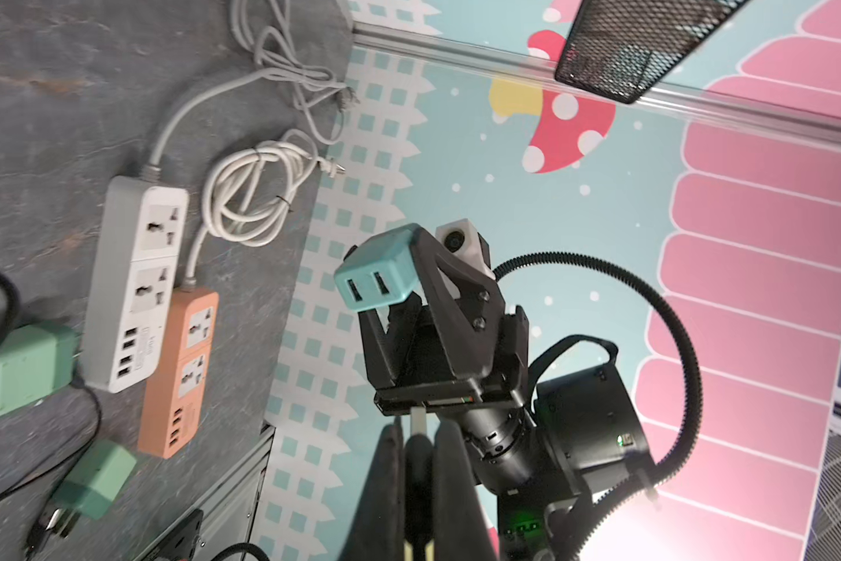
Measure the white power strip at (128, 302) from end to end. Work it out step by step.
Actual size ≈ 15.6 cm
Edge pixels: (112, 392), (150, 183)
Size in the image = √((150 - 112)² + (392 - 183)²) = 212 px
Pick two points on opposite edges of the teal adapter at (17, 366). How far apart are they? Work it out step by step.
Actual size ≈ 4.1 cm
Edge pixels: (5, 340), (35, 401)
Size in the image = √((35 - 5)² + (401 - 340)²) = 68 px
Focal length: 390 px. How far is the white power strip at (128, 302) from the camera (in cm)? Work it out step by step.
Depth = focal length · actual size / size in the image = 390 · 15.6 / 212 = 28.7 cm
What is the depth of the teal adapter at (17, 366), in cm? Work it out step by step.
Depth = focal length · actual size / size in the image = 390 · 4.1 / 68 = 23.5 cm
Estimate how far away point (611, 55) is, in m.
0.34
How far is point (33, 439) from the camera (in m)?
0.28
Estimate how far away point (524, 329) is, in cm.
26.3
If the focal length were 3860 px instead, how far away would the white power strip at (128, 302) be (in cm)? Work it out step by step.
Depth = focal length · actual size / size in the image = 3860 · 15.6 / 212 = 284.0 cm
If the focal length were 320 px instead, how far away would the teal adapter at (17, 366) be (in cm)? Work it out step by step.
Depth = focal length · actual size / size in the image = 320 · 4.1 / 68 = 19.3 cm
